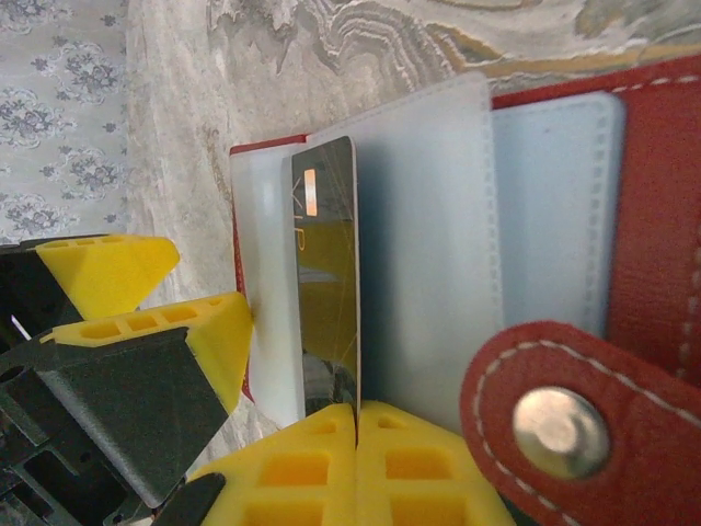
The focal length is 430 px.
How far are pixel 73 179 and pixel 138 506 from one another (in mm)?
502

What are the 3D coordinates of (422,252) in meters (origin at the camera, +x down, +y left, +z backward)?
(-0.002, -0.014, -0.083)

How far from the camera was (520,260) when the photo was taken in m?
0.068

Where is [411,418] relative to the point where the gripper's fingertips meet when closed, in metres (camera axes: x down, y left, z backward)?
(-0.006, -0.010, 0.012)

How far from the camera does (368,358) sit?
100 millimetres

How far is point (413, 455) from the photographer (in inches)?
2.81

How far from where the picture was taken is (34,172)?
493mm

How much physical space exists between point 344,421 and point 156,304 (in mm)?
345

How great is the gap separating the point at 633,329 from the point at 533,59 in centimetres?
4.6

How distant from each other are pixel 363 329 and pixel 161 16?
30.7cm

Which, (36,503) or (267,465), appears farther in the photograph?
(36,503)

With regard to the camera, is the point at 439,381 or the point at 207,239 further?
the point at 207,239

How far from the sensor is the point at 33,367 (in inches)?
4.30

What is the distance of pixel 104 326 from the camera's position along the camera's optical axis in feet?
0.428

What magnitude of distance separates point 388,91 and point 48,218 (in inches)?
22.22

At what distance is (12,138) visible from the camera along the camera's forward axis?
47.0 centimetres

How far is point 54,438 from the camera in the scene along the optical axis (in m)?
0.114

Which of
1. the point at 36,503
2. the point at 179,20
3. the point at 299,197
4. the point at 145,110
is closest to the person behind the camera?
the point at 299,197

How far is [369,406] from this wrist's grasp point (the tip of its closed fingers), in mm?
8

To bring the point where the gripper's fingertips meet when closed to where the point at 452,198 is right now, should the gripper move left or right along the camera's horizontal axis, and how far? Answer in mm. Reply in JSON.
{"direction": "right", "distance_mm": 17}

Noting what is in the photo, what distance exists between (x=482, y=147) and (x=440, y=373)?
0.140 ft

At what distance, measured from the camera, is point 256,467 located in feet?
0.221

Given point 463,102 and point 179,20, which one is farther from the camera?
point 179,20

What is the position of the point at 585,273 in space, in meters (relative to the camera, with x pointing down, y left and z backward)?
(0.001, -0.033, -0.060)

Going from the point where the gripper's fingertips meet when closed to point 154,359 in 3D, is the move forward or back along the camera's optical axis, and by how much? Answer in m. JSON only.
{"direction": "forward", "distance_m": 0.029}

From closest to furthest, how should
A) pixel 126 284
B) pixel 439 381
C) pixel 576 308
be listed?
pixel 576 308 → pixel 439 381 → pixel 126 284

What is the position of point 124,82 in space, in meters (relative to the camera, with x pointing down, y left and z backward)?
(-0.215, 0.271, -0.504)
